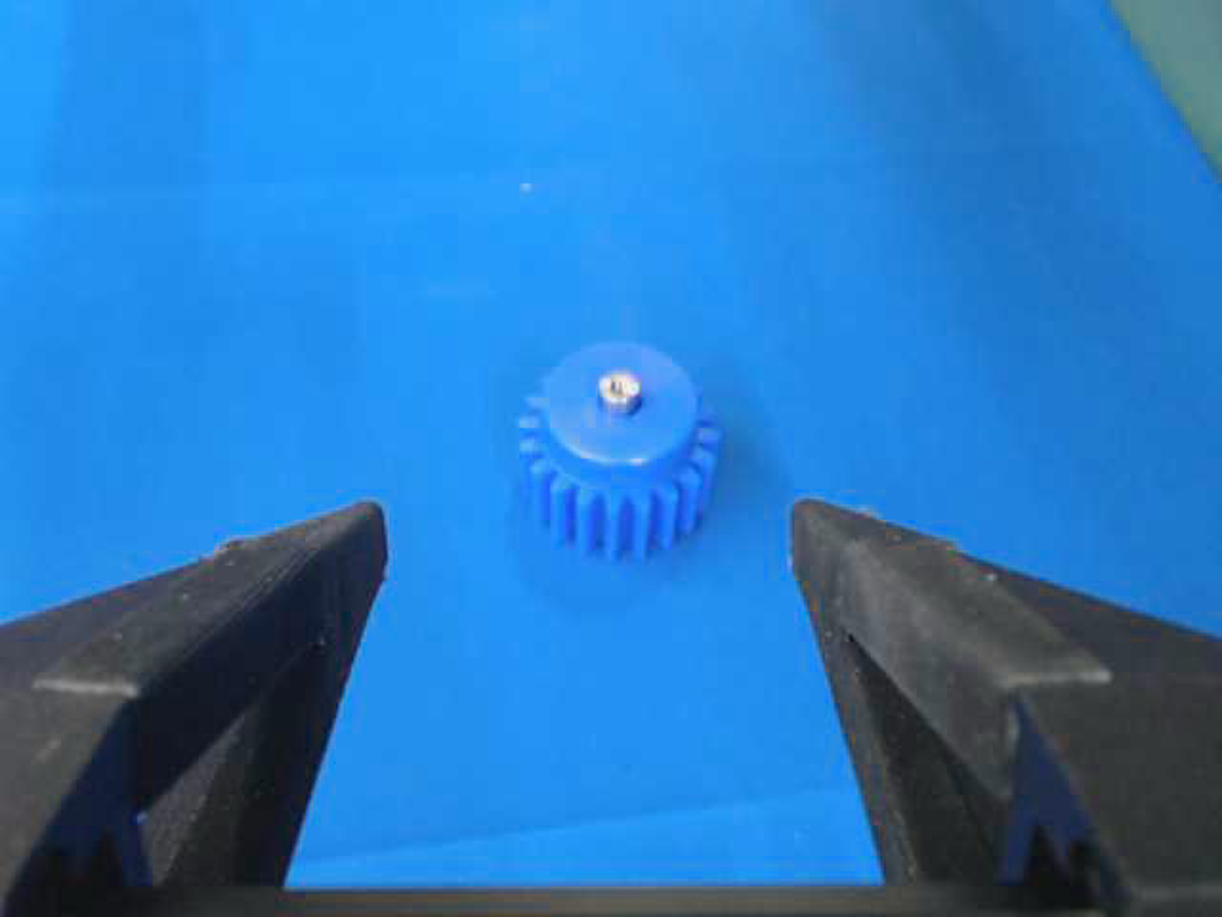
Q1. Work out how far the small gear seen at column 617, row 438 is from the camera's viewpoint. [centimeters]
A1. 38 cm.

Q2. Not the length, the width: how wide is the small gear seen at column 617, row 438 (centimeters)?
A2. Something like 6 cm.

